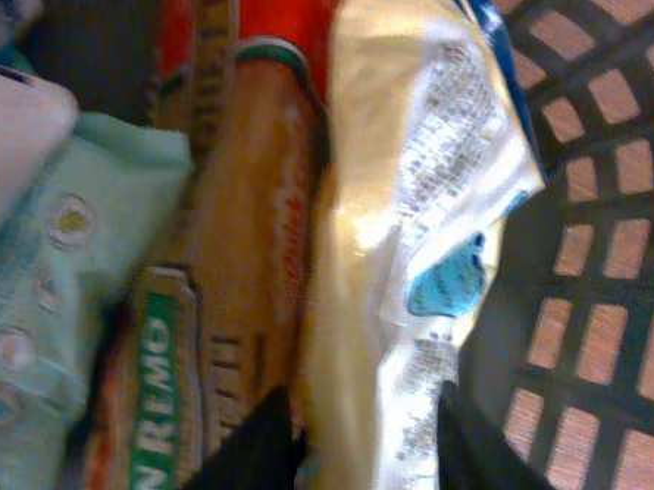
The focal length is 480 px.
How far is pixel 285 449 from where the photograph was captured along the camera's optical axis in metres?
0.08

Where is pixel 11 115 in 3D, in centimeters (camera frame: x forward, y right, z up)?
(10.4, -6.5, 2.7)

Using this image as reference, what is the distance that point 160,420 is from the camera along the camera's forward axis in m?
0.11

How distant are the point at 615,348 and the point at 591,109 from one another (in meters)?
0.09

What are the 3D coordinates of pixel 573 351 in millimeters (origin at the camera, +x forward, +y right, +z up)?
(158, 85, -37)

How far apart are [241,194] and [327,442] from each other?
53 millimetres

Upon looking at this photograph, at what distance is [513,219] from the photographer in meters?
0.19

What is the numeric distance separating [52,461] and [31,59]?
0.12 m

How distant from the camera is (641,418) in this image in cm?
12.9

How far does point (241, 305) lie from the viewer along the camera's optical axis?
103 millimetres

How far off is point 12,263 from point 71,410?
0.135 ft

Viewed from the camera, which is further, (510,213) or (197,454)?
(510,213)

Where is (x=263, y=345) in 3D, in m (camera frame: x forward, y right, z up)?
(0.101, -0.013, -0.021)

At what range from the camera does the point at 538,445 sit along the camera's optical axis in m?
0.16

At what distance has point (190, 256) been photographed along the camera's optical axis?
0.360ft

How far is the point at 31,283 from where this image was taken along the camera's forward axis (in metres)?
0.12

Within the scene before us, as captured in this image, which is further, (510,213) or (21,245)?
(510,213)

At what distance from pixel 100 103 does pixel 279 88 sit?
0.08 meters

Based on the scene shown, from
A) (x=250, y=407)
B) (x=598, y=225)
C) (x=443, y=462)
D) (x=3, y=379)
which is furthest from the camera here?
(x=598, y=225)

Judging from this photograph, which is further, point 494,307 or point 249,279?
point 494,307

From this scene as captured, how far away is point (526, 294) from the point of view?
7.18 inches

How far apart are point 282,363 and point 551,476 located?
0.11 m

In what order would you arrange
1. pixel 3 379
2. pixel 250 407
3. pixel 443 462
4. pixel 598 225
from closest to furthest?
pixel 443 462
pixel 250 407
pixel 3 379
pixel 598 225
